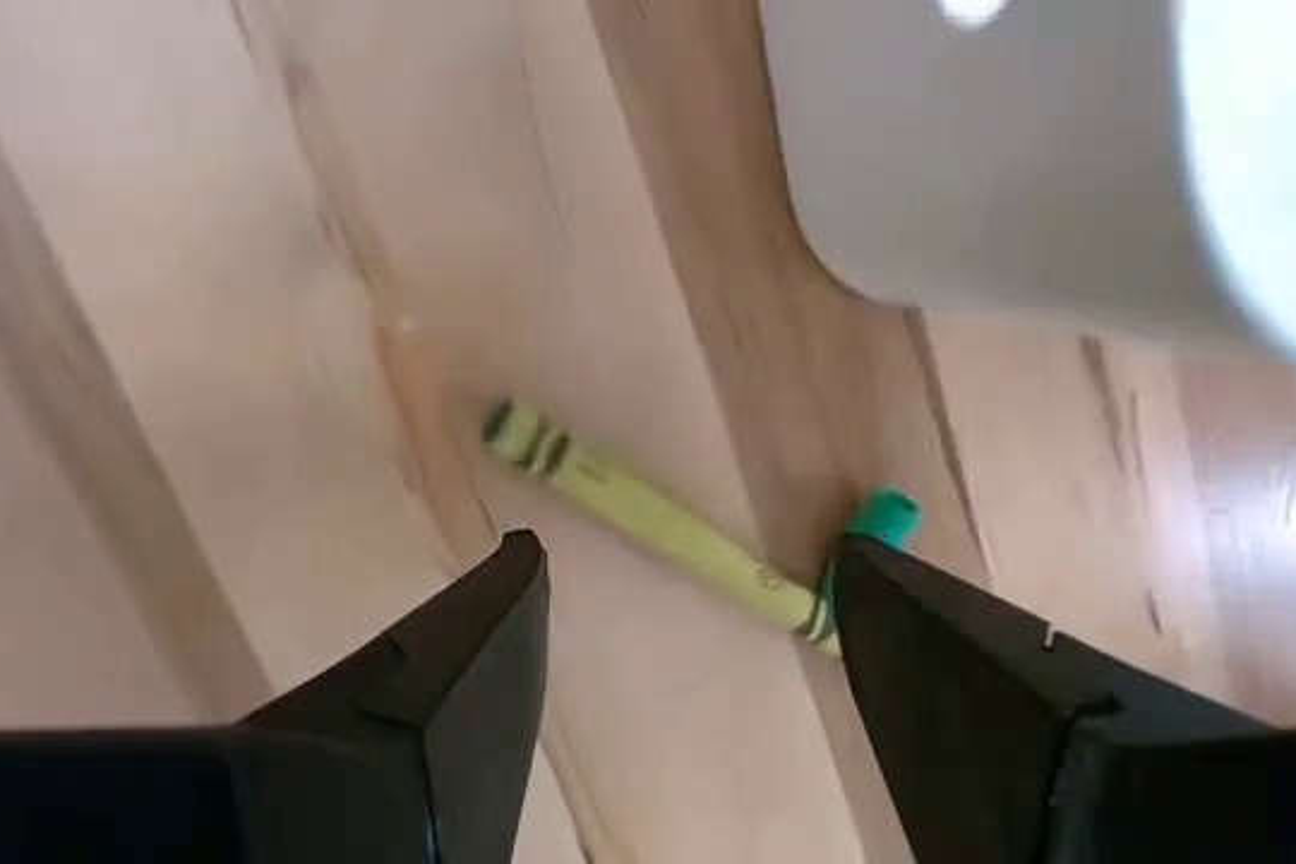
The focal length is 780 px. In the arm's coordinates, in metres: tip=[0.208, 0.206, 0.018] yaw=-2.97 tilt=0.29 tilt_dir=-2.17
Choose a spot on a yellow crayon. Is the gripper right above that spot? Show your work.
Yellow crayon: pixel (531, 442)
Going straight down, the gripper lands at: (651, 505)
Offset right in the picture ≈ -0.022 m
Offset up in the picture ≈ 0.012 m
Picture right, in the arm's axes = (cos(yaw), sin(yaw)) = (cos(-2.97), sin(-2.97)) = (-0.985, -0.171)
Picture up, in the arm's axes = (-sin(yaw), cos(yaw)) = (0.171, -0.985)
Move = offset right * picture right + offset up * picture up = -0.022 * (-0.985, -0.171) + 0.012 * (0.171, -0.985) = (0.024, -0.008) m
Target = tip + move = (0.208, 0.206) + (0.024, -0.008) = (0.232, 0.198) m
Distance to move = sqrt(0.024^2 + (-0.008)^2) = 0.025 m
Lined up (within 0.02 m)? 0.025 >= 0.02, so no
